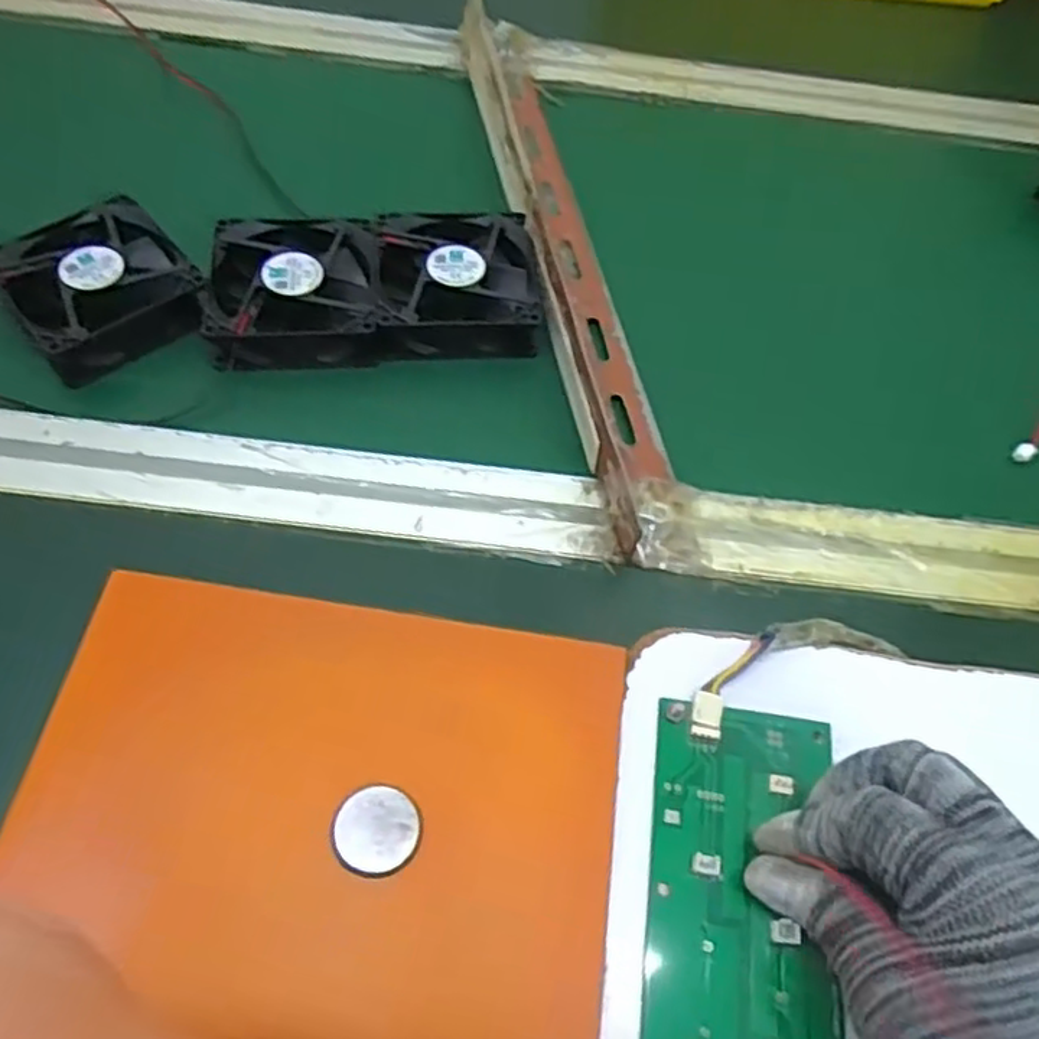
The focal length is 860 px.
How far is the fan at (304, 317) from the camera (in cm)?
42.7
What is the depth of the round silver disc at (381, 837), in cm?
28.8
